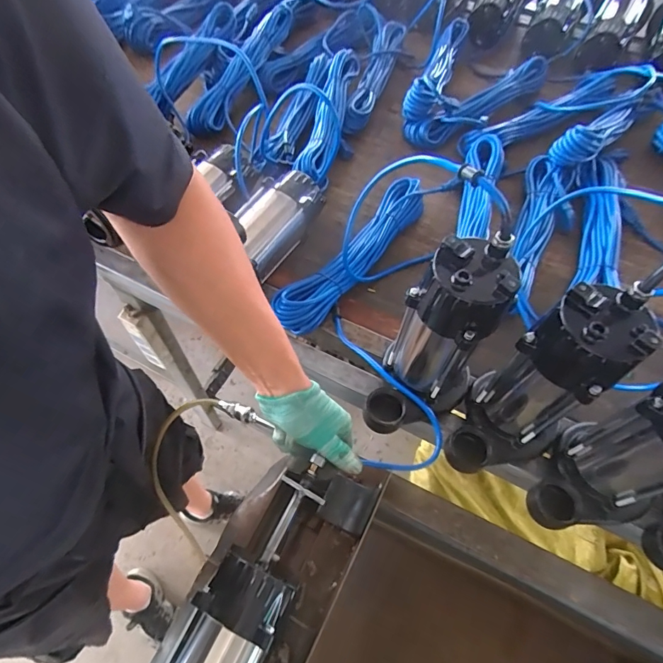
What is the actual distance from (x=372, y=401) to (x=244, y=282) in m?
0.256

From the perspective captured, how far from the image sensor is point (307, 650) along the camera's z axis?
0.428m

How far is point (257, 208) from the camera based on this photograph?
2.248 feet

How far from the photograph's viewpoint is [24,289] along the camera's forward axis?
20.8cm

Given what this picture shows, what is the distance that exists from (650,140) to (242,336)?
0.868 m

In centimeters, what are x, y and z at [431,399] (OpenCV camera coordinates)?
(12.9, 9.4, 56.1)

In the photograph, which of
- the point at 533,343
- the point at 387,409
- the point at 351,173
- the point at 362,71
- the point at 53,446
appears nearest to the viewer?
the point at 53,446

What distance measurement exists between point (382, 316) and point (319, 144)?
13.25 inches

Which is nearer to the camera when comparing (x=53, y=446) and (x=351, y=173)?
(x=53, y=446)

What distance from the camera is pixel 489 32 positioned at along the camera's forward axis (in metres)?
1.011

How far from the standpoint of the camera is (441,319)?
17.35 inches

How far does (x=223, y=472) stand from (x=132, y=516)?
0.905 m

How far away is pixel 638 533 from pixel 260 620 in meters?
0.466

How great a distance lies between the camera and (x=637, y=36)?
41.14 inches

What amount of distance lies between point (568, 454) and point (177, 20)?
3.854 feet

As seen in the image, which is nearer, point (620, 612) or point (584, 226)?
point (620, 612)

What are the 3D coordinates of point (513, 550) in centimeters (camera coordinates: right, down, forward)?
(21.8, 26.6, 49.8)

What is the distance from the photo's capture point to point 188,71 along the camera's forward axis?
944 millimetres

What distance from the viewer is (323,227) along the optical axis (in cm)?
75.9

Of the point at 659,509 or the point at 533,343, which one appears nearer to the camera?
the point at 533,343

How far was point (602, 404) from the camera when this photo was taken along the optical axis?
24.25 inches

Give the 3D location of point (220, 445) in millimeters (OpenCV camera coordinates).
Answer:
(-364, 376, 1325)

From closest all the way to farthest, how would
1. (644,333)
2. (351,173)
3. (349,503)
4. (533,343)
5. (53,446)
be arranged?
(53,446)
(644,333)
(533,343)
(349,503)
(351,173)
